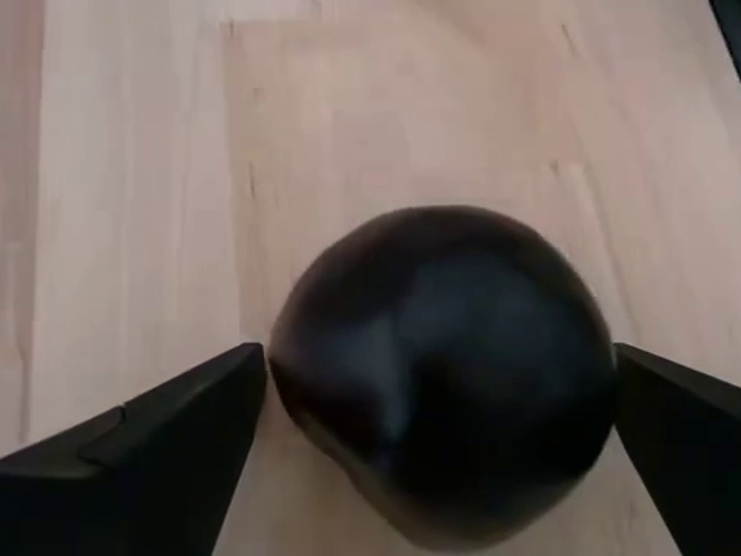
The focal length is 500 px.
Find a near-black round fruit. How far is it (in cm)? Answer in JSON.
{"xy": [443, 352], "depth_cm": 7.8}
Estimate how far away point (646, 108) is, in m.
0.145
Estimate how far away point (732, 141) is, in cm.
14.5
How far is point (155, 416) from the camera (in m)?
0.071
